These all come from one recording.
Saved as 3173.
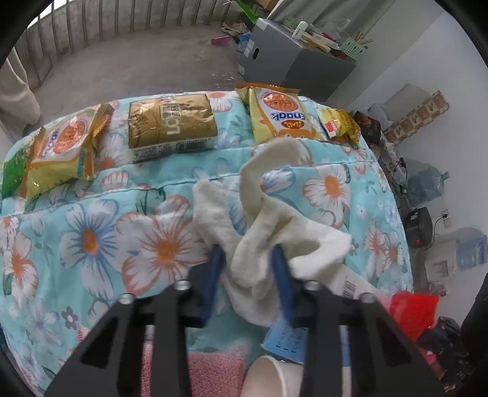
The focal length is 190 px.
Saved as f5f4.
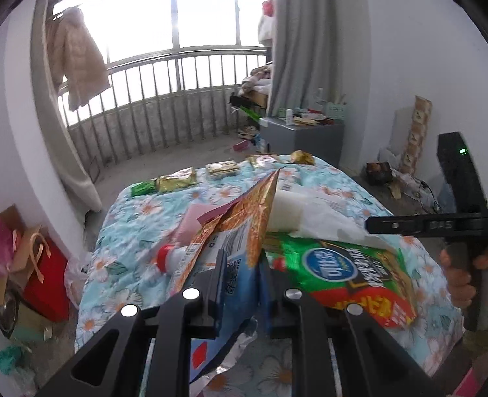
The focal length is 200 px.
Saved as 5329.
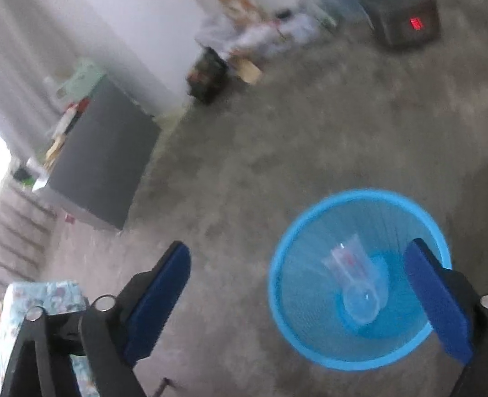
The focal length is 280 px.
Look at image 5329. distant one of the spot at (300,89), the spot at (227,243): The spot at (300,89)
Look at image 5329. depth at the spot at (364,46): 84cm
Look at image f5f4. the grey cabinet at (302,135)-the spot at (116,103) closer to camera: The grey cabinet at (302,135)
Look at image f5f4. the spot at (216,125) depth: 227cm
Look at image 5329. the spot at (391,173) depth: 59cm
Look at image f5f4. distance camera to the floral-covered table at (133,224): 34cm
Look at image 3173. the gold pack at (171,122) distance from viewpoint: 13cm
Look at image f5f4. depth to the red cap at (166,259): 24cm
